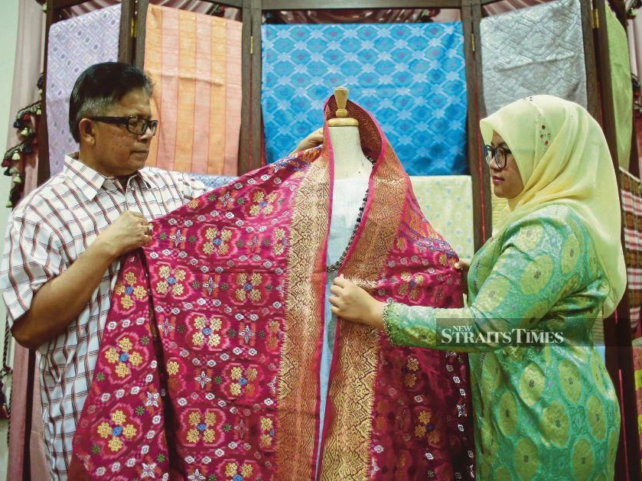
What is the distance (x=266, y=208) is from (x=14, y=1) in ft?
9.11

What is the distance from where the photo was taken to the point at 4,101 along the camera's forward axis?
10.6 feet

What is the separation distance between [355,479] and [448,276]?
574 millimetres

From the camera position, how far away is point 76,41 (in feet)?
8.66

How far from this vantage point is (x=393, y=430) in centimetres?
131

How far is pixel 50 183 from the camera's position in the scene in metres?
1.50

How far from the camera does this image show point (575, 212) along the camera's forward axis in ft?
4.23

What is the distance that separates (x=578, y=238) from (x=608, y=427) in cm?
45

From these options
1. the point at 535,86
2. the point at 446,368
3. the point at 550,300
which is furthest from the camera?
the point at 535,86

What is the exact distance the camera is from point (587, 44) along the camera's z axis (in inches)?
101

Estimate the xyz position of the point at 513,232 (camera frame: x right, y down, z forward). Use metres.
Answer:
(0.46, -0.02, 1.30)

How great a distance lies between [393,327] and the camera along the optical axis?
1.25m

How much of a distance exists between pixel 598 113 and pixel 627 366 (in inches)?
45.3

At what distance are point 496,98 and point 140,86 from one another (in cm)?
183

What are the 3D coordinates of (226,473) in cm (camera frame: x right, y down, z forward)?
(-23, 57, 134)

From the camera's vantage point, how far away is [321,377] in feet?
4.38

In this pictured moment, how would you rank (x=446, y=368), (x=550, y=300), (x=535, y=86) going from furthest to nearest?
(x=535, y=86), (x=446, y=368), (x=550, y=300)

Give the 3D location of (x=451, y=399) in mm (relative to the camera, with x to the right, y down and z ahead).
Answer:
(346, 421, 1443)

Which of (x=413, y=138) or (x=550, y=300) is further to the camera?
(x=413, y=138)

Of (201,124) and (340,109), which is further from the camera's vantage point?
(201,124)

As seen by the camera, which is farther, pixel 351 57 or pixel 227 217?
pixel 351 57

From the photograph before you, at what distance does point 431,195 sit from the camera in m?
2.72

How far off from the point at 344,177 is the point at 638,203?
2.01m
